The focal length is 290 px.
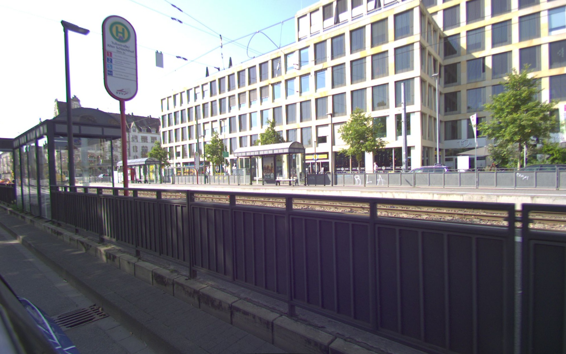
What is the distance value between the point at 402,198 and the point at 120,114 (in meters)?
10.8

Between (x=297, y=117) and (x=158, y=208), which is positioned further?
(x=297, y=117)

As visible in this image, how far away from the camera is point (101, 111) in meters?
8.25

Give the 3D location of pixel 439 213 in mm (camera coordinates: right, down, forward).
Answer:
(4983, 1117, 9109)

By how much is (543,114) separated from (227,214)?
24.0 m

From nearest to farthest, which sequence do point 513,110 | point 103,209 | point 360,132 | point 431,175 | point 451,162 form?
point 103,209 → point 431,175 → point 513,110 → point 360,132 → point 451,162

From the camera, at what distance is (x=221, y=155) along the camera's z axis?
45112 millimetres

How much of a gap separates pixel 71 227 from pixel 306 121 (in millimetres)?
37922

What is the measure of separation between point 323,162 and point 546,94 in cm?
2647

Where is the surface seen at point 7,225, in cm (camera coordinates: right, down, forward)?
(-800, 142, 868)

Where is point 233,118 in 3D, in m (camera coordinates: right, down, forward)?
(-8.17, -10.09, 52.95)

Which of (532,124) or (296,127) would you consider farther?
(296,127)

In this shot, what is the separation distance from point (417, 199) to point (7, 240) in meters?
12.9

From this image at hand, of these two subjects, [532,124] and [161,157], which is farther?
[161,157]

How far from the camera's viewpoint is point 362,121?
30087 millimetres

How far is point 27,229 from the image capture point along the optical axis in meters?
7.77

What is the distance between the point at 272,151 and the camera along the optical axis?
20.2 metres

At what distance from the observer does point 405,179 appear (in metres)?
16.2

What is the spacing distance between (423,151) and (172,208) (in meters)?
33.2

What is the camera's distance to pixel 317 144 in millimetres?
41890

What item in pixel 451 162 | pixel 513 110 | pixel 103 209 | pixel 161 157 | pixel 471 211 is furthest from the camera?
pixel 161 157

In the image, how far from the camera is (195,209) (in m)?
8.23

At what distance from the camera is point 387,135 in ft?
115
